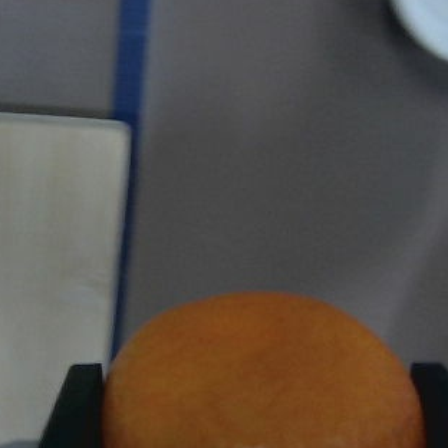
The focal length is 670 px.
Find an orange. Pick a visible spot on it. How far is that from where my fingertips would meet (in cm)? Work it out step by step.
Where the fingertips would meet: pixel (252, 395), depth ≈ 16.0 cm
Orange: pixel (243, 394), depth ≈ 12.4 cm
Forward = object depth - fingertip depth = 12.4 - 16.0 = -3.6 cm
Right of the fingertips ≈ -0.4 cm
Down from the fingertips ≈ -1.3 cm
Distance = √(forward² + right² + down²) = √((-3.6)² + (-0.4)² + (-1.3)²) = 3.8 cm
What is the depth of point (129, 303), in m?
0.228
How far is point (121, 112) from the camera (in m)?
0.212
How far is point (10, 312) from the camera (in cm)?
21.4
